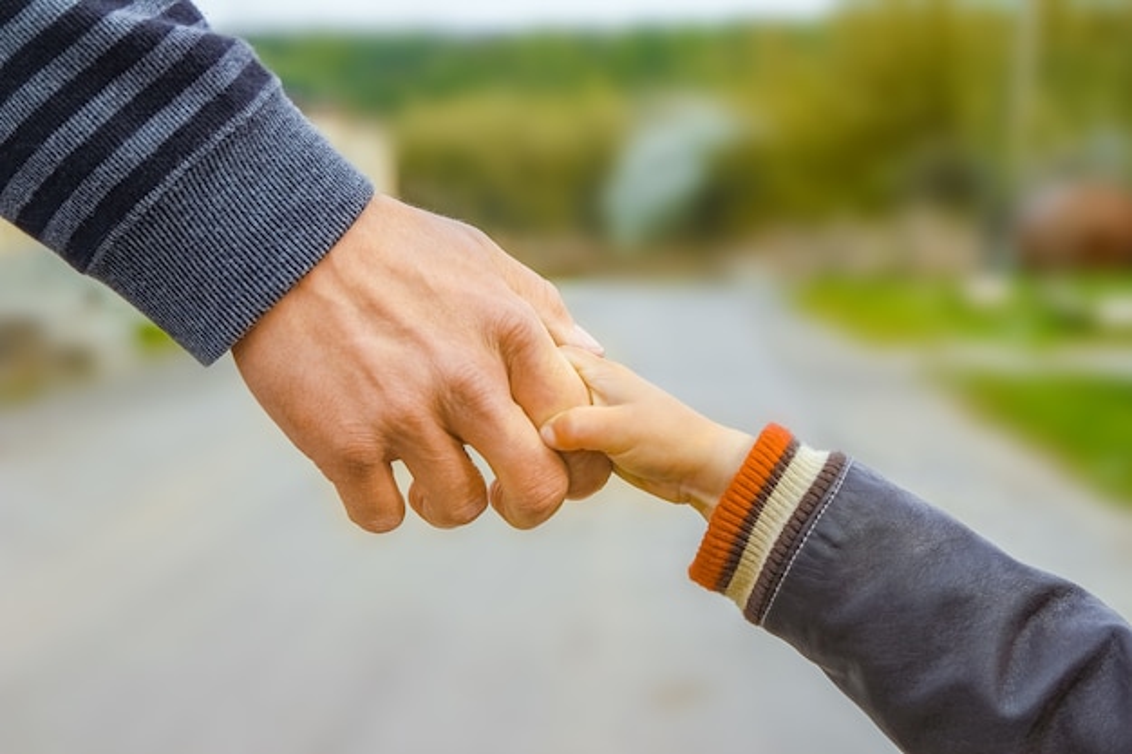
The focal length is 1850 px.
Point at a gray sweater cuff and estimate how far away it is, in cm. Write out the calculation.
Pixel: (235, 228)
Edge pixels: (141, 311), (326, 145)
Apparent span = √((326 − 141)² + (311 − 145)²) = 249 px
Real span ≈ 8.8 cm
Distance from the camera = focal length × real span ÷ apparent span = 1850 × 8.8 ÷ 249 = 65.4 cm
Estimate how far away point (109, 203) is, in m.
0.64
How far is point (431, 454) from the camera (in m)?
0.69
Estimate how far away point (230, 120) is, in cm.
64.6
